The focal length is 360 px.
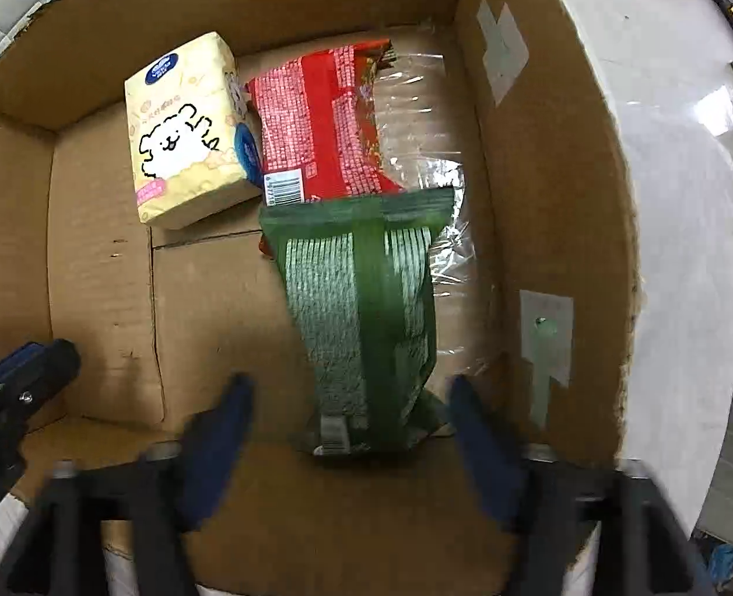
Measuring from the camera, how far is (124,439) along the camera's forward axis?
17.8 centimetres

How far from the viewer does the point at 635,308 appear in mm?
68

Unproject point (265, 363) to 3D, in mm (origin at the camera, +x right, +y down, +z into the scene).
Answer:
(-54, 35, 185)

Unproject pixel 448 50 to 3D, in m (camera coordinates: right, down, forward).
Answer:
(0.048, -0.138, 0.164)

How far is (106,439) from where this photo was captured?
0.173m

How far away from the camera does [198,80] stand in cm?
13.8

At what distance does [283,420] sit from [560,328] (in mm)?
145

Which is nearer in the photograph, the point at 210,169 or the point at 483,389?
the point at 210,169

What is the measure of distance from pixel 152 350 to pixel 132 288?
0.041m

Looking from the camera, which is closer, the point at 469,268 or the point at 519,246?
the point at 519,246

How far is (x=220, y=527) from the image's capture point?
0.110m

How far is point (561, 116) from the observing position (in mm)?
86

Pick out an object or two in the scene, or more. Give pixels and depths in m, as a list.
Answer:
- open cardboard box (538, 183): 0.112 m
- red snack packet (322, 123): 0.142 m
- yellow tissue pack (185, 129): 0.140 m
- green snack packet (368, 323): 0.129 m

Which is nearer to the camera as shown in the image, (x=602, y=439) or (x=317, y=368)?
(x=602, y=439)

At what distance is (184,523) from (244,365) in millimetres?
129

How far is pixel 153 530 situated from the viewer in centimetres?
4.9

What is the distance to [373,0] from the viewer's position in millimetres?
142

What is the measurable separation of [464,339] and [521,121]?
104 mm
